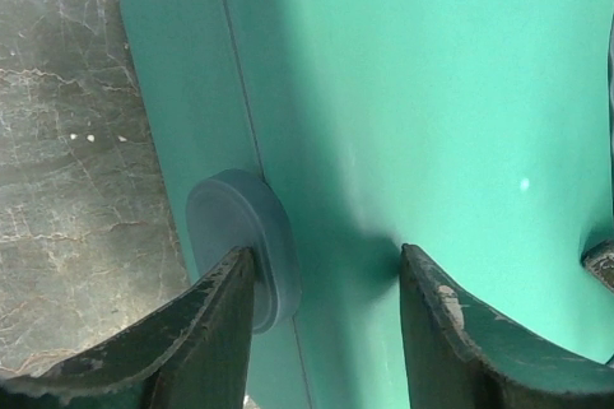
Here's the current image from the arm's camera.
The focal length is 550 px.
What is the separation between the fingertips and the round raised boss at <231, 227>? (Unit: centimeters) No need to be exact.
Roughly 3 cm.
